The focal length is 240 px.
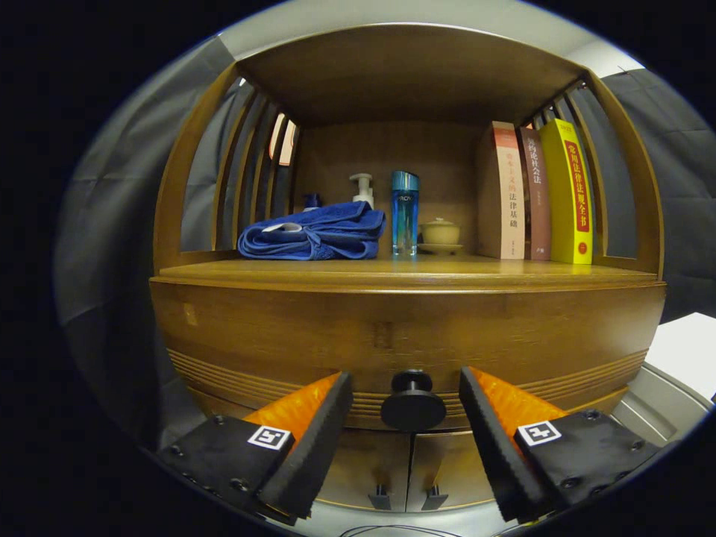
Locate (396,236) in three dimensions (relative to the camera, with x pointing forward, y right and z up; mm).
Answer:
(499, 78, 76)

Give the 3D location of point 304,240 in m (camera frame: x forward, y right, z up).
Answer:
(0.308, -0.069, 0.041)

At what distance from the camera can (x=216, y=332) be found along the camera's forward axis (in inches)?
7.89

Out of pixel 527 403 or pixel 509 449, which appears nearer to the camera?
pixel 509 449

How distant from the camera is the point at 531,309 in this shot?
0.488 feet

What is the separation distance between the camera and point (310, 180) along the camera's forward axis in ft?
1.883

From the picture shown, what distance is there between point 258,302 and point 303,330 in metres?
0.046

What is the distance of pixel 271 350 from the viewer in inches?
7.43

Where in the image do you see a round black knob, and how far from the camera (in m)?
(412, 406), 0.124 m

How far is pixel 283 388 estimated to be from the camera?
0.190 metres

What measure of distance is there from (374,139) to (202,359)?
61.8 cm

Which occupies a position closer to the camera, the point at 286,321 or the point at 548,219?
the point at 286,321

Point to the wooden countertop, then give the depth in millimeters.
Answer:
(515,272), 163 millimeters

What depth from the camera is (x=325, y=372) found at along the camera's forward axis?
0.180 meters

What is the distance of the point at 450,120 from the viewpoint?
48.6 centimetres

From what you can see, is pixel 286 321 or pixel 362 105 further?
pixel 362 105

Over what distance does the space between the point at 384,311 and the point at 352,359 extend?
5.1cm

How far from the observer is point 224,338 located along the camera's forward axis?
7.83 inches

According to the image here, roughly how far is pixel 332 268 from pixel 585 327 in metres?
0.235
